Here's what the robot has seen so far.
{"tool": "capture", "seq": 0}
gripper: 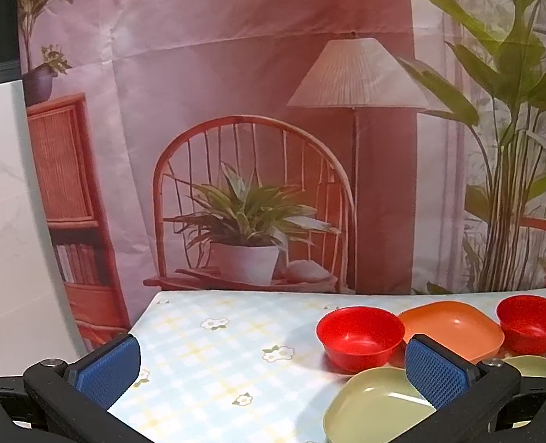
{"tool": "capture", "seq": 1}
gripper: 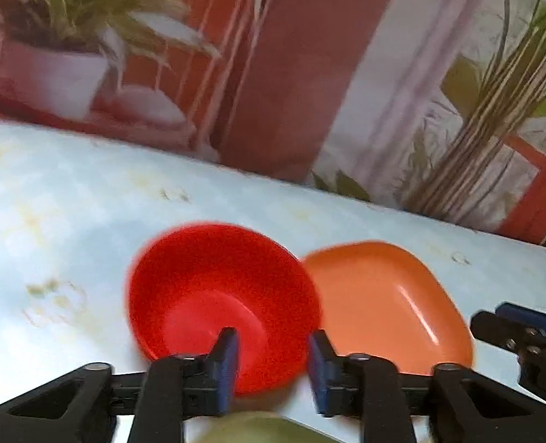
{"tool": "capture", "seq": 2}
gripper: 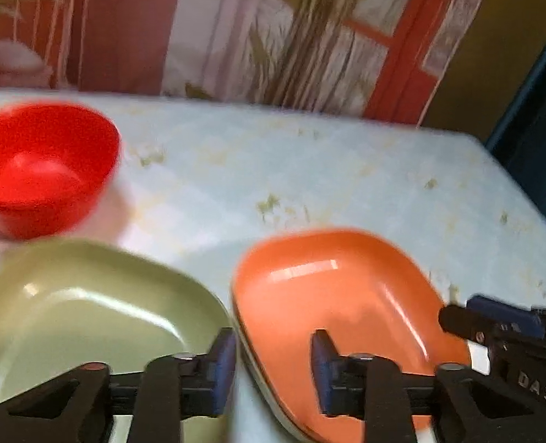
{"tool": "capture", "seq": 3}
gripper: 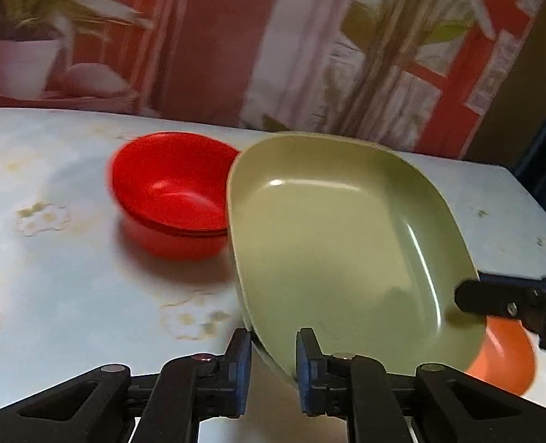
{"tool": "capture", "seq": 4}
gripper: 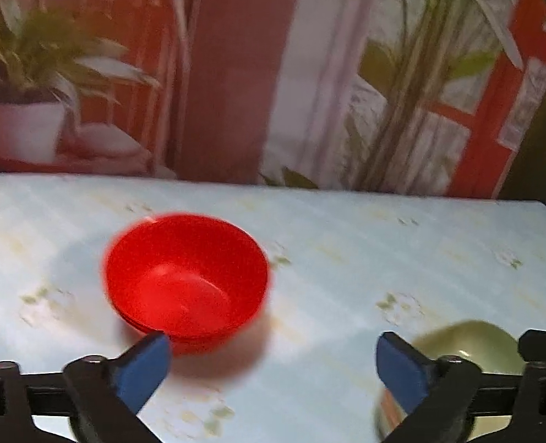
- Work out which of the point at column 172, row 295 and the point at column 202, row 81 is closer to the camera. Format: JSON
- {"estimate": "point at column 172, row 295"}
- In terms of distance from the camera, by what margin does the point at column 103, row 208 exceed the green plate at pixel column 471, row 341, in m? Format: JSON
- {"estimate_m": 0.104}
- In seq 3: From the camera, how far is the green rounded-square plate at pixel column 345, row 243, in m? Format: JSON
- {"estimate_m": 0.224}
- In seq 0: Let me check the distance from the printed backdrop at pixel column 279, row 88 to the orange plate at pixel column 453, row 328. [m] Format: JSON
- {"estimate_m": 0.502}
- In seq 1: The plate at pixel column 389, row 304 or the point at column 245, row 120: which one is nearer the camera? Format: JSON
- {"estimate": "plate at pixel column 389, row 304"}
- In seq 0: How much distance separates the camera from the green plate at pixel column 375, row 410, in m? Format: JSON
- {"estimate_m": 0.442}
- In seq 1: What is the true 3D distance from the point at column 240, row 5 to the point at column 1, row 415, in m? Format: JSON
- {"estimate_m": 0.401}
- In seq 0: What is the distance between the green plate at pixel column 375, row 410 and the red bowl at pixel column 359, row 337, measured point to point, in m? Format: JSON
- {"estimate_m": 0.143}
